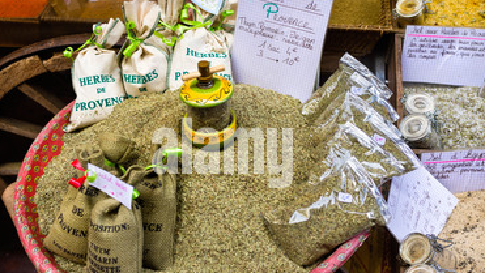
What's the depth of the burlap sack with green ribbon at pixel (75, 213) in this frame?
=> Roughly 99.5 centimeters
The clear plastic bag of herbs at pixel (327, 212) vs the handwritten note card at pixel (279, 38), which is nearer the lens?
=> The clear plastic bag of herbs
Please tell me how long the burlap sack with green ribbon at pixel (75, 213) is.
=> Roughly 16.6 centimeters
